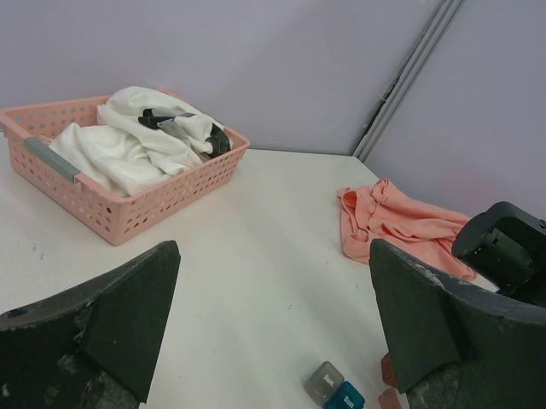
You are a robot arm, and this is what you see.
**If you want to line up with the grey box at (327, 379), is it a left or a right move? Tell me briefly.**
The grey box? right.

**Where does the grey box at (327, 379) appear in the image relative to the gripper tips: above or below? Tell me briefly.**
The grey box at (327, 379) appears below the gripper tips in the image.

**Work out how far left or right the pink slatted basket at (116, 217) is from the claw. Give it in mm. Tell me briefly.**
About 179 mm to the left, I think.

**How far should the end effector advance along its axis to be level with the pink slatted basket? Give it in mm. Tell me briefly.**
148 mm or so.

